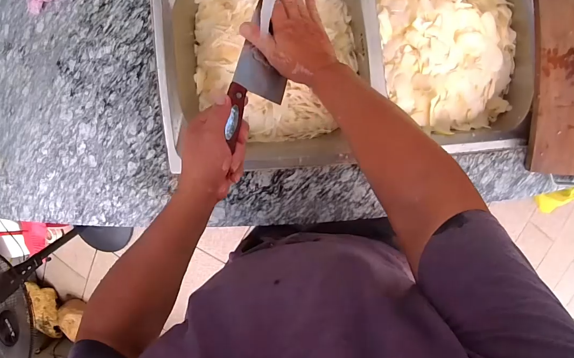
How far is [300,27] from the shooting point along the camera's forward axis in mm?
438

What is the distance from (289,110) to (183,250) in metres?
0.335

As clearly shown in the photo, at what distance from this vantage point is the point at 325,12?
60.6 cm

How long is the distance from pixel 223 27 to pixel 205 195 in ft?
1.214

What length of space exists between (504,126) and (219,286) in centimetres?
61.4

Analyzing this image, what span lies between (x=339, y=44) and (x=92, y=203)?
588 millimetres

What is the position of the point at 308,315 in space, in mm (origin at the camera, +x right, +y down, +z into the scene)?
(21, 122, 277)

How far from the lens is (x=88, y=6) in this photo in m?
0.480

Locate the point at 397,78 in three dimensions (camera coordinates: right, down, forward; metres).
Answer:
(0.198, -0.173, 0.543)

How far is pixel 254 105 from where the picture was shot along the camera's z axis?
0.598 metres

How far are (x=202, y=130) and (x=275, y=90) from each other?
0.442ft

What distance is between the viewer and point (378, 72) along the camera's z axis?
0.539 metres

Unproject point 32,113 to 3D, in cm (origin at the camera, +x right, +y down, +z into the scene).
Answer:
(-53.8, -13.1, 54.2)

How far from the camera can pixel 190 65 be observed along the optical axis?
0.600 metres

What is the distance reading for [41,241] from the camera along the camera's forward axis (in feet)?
4.506

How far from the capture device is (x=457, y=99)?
560mm

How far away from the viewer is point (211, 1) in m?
0.594
